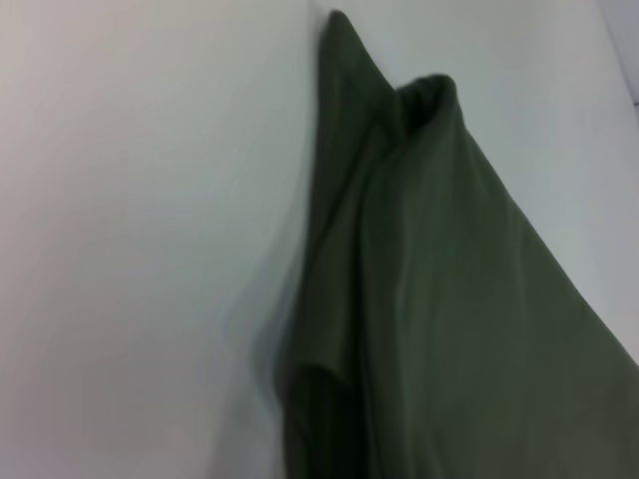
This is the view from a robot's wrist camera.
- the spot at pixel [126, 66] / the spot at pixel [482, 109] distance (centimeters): 30
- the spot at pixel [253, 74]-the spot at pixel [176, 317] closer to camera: spot at pixel [176, 317]
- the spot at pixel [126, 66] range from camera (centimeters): 17
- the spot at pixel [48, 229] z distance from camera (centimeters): 14
